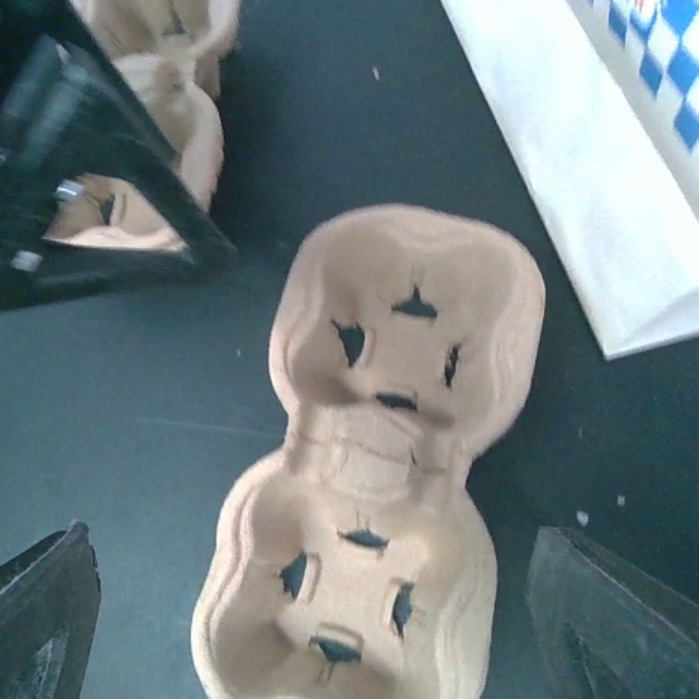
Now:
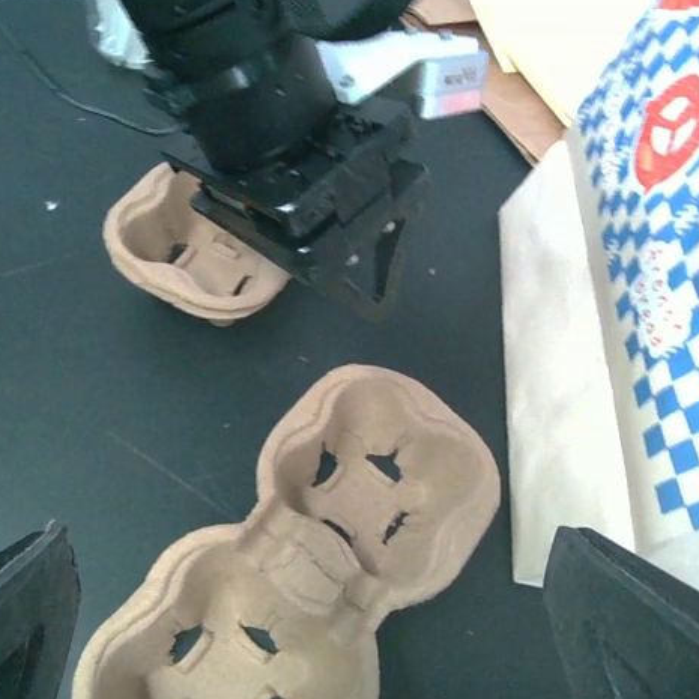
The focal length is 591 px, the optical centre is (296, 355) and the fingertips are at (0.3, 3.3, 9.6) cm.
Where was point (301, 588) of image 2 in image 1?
[368, 482]
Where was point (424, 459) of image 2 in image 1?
[449, 280]
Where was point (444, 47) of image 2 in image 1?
out of view
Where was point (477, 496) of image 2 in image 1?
[518, 293]
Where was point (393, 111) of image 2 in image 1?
out of view
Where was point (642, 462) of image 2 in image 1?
[685, 160]
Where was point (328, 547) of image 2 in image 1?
[378, 429]
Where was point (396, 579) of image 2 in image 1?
[469, 422]
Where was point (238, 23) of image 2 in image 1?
out of view
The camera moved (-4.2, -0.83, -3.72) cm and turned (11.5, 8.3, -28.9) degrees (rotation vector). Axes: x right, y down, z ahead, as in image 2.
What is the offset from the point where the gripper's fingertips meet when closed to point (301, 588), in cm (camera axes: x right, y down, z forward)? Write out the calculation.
Same point in image 1: (368, 482)
Lens distortion: small
Corrected for the turn = (368, 482) rotated by (-11.5, -8.3, 28.9) degrees = (181, 608)
Parallax in x = 181 - 301 = -120 px
Pixels from centre = 181 - 296 = -115 px
Depth = (focal length · move right - pixels from centre · move ahead) / parallax = (591 · (-4.2) - (-115) · (-3.72)) / (-120) = (-2482.2 - 427.8) / (-120) = -2910 / (-120) = 24.2 cm
Right of the camera = (x - centre x) · depth / focal length = (301 - 296) · 24.2 / 591 = 0.2 cm
Down from the camera = (y - centre y) · depth / focal length = (588 - 355) · 24.2 / 591 = 9.5 cm
From the fingertips = (right, down, depth) - fingertips = (0.2, 9.5, 24.2) - (0.3, 3.3, 9.6) = (-0.1, 6.2, 14.6) cm
Would the fingertips close on that exact spot? no
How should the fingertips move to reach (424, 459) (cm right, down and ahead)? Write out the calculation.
Same point in image 1: (449, 280)
Lens distortion: small
Corrected for the turn = (449, 280) rotated by (-11.5, -8.3, 28.9) degrees = (352, 455)
Parallax in x = 352 - 424 = -72 px
Pixels from centre = 352 - 296 = 56 px
Depth = (focal length · move right - pixels from centre · move ahead) / parallax = (591 · (-4.2) - 56 · (-3.72)) / (-72) = (-2482.2 - (-208.32)) / (-72) = -2273.88 / (-72) = 31.6 cm
Right of the camera = (x - centre x) · depth / focal length = (424 - 296) · 31.6 / 591 = 6.8 cm
Down from the camera = (y - centre y) · depth / focal length = (459 - 355) · 31.6 / 591 = 5.6 cm
From the fingertips = (right, down, depth) - fingertips = (6.8, 5.6, 31.6) - (0.3, 3.3, 9.6) = (6.5, 2.3, 22.0) cm
Would the fingertips close on that exact spot? no
